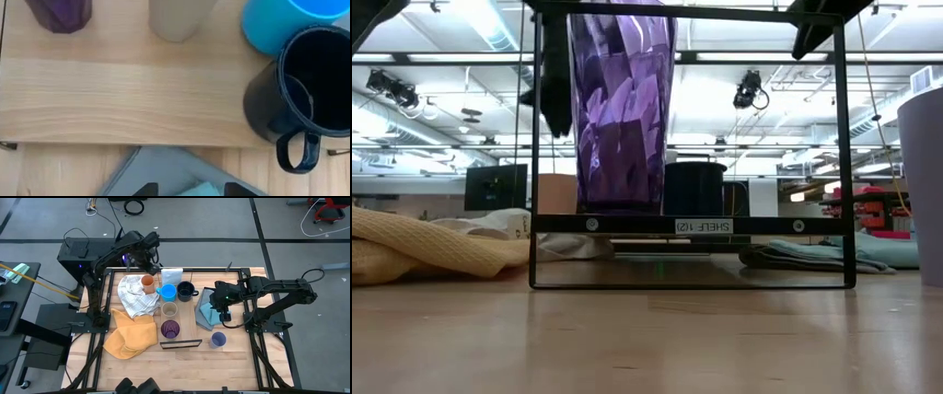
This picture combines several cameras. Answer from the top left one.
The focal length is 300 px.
the navy mug seen at (326, 86) horizontal side vs hand: right
the navy mug seen at (326, 86) offset from the gripper tips along pointing direction (m): 0.216
